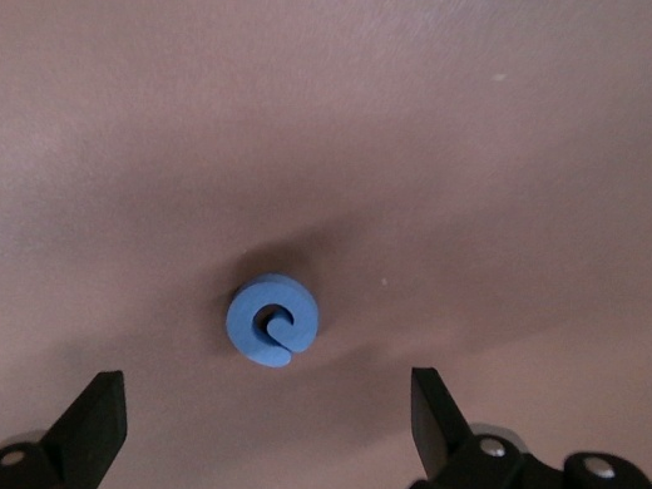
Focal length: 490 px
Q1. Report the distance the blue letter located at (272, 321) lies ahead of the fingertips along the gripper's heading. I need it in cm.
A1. 0.7

